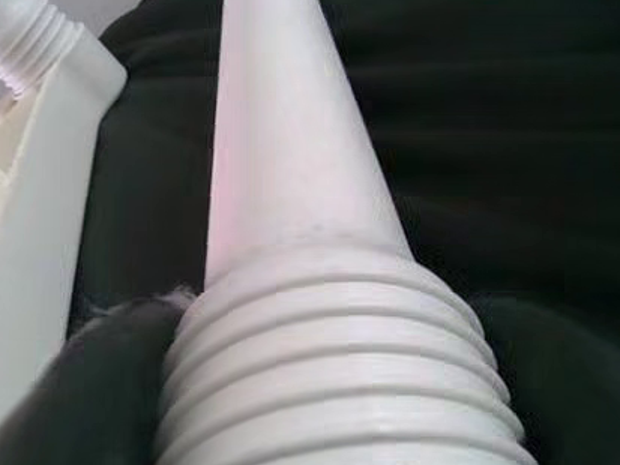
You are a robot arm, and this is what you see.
Euclidean the surface at x=362, y=297–the surface at x=326, y=365 = 1.0 centimetres
depth of the surface at x=451, y=311 = 7.5 centimetres
distance between the surface at x=451, y=311 and the surface at x=302, y=387 = 2.3 centimetres
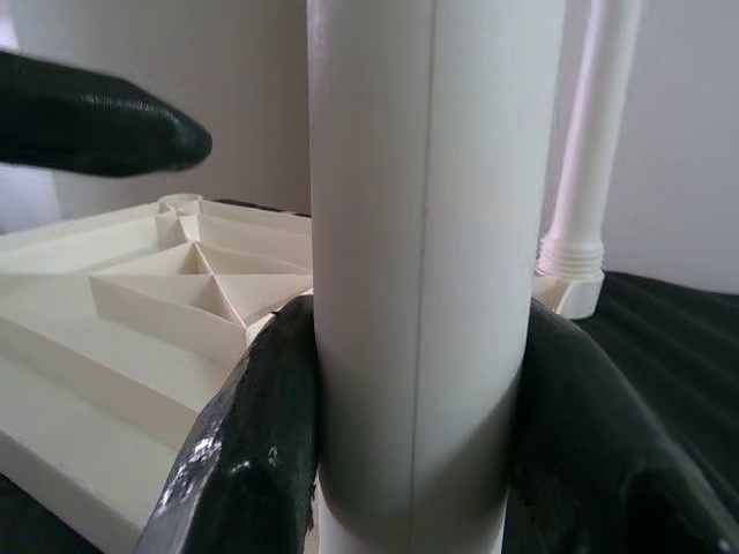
Euclidean the surface at x=278, y=379–the surface at x=295, y=424 = 0.7 centimetres
depth of the surface at x=382, y=277 = 6.3 centimetres
distance between the surface at x=510, y=441 and the surface at x=365, y=224 = 4.0 centimetres
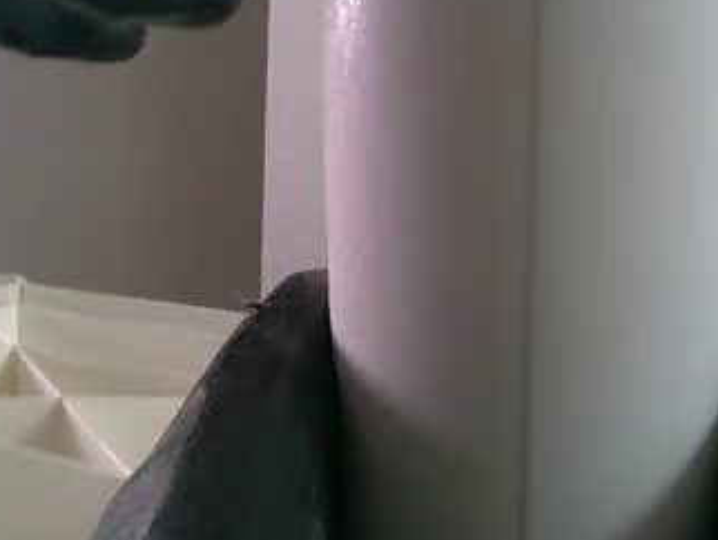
Euclidean the surface at x=585, y=273–the surface at x=393, y=242 = 1.4 centimetres
depth of the surface at x=393, y=242 = 6.5 centimetres
distance between the surface at x=420, y=411 and the surface at x=395, y=235 = 1.3 centimetres
